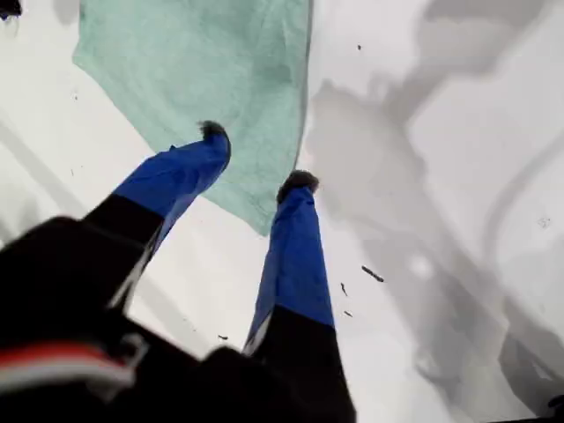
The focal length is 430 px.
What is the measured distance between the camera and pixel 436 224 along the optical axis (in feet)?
0.802

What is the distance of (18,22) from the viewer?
44.3cm

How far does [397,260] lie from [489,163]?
0.248 feet

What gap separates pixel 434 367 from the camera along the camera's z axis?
0.860 ft

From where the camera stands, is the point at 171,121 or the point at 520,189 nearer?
the point at 520,189

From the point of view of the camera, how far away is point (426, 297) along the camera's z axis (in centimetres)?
25.6

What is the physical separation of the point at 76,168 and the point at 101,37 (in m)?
0.134

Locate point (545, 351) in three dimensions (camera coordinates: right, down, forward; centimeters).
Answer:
(13.8, 7.2, 22.6)

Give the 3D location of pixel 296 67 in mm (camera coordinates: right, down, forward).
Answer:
(11, -90, 270)

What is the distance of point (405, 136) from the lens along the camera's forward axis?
0.802 ft

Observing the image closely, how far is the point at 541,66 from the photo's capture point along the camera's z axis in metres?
0.204

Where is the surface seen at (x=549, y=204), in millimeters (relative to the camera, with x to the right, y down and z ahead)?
(131, -4, 211)

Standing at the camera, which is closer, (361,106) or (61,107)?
(361,106)

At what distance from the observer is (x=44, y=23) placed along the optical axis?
0.419 meters

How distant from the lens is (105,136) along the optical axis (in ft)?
1.315

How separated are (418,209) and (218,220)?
159 millimetres

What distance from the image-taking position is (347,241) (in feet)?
0.913

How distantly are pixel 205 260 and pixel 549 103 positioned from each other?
0.259m

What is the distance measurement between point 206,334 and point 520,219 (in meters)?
0.263

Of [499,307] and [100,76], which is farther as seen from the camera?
[100,76]

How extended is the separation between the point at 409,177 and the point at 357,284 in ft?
0.256
